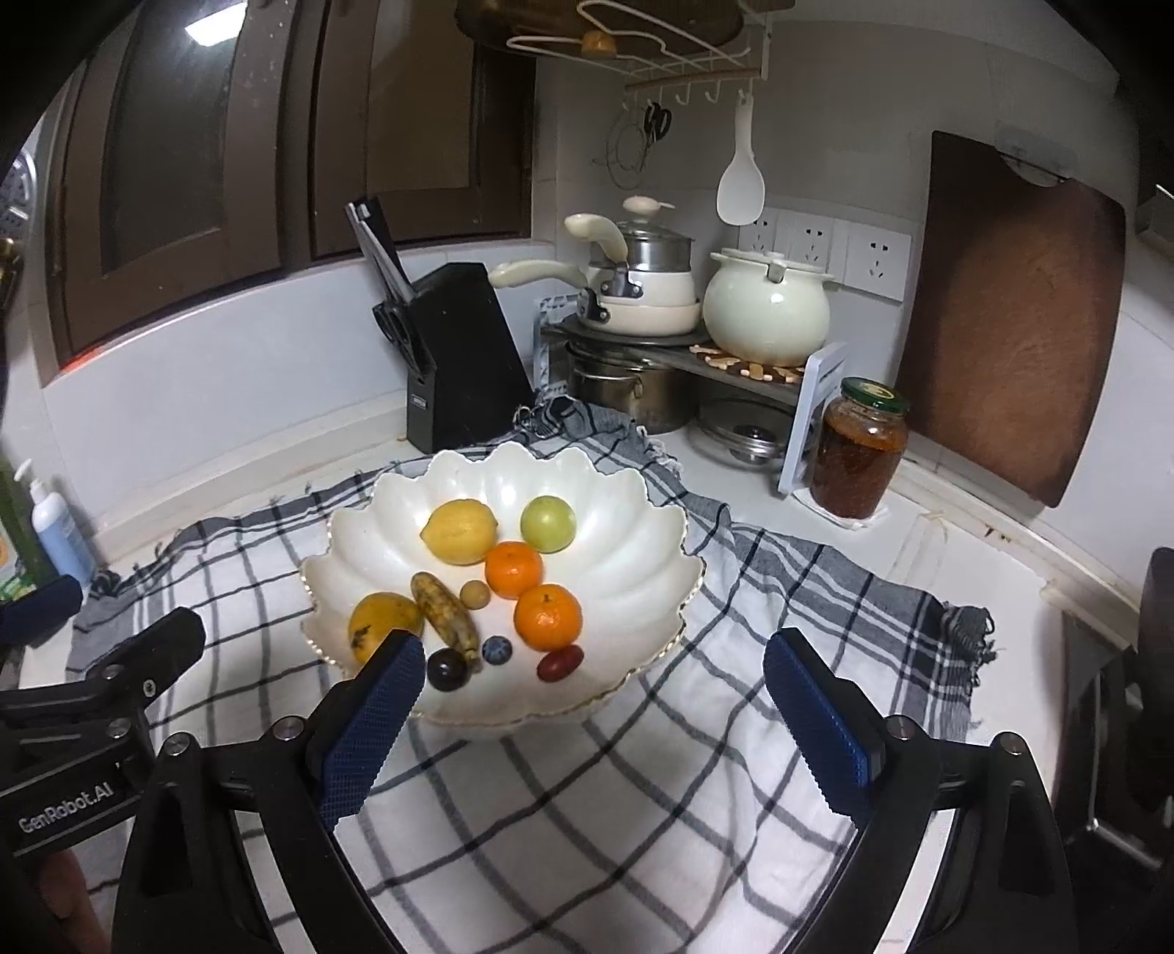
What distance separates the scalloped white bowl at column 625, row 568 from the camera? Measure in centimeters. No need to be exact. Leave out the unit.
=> 37
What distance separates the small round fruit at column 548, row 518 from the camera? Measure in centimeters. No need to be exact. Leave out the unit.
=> 37
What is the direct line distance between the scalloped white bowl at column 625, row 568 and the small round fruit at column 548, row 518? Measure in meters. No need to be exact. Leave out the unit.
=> 0.08
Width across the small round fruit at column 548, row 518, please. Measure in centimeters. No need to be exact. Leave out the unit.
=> 5
